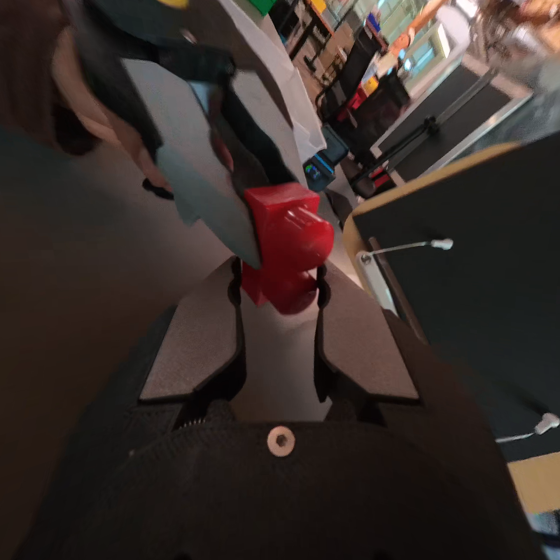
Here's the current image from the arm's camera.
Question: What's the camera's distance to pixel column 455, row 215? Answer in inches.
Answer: 10.5 inches.

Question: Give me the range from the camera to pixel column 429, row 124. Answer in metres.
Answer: 0.626 metres.

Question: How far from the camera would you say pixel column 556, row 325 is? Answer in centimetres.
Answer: 22.5 centimetres.

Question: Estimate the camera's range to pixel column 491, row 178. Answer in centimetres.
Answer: 26.6 centimetres.

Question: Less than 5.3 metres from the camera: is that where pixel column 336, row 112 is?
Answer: Yes.

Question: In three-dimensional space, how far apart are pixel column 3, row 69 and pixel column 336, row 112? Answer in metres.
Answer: 2.648 metres.

